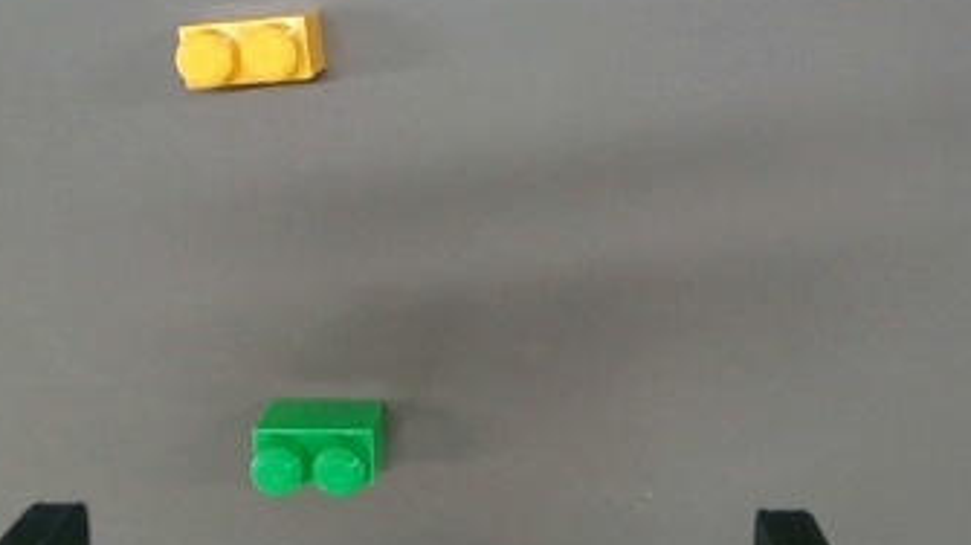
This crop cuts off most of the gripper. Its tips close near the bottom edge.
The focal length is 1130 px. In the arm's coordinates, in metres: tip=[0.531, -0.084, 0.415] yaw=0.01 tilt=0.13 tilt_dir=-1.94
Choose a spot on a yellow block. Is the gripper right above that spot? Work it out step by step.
Yellow block: at (273, 50)
Where the gripper would land: (517, 60)
Offset right in the image ≈ -0.115 m
Offset up in the image ≈ 0.014 m
Image right, in the arm's axes = (cos(yaw), sin(yaw)) = (cos(0.01), sin(0.01)) = (1.000, 0.010)
Image up, in the arm's axes = (-sin(yaw), cos(yaw)) = (-0.010, 1.000)
Move = offset right · image right + offset up · image up = -0.115 · (1.000, 0.010) + 0.014 · (-0.010, 1.000) = (-0.115, 0.013) m
Target = tip + move = (0.531, -0.084) + (-0.115, 0.013) = (0.416, -0.071) m
Distance to move = √((-0.115)² + 0.013²) = 0.116 m
Lined up (within 0.02 m)? 0.116 ≥ 0.02, so no
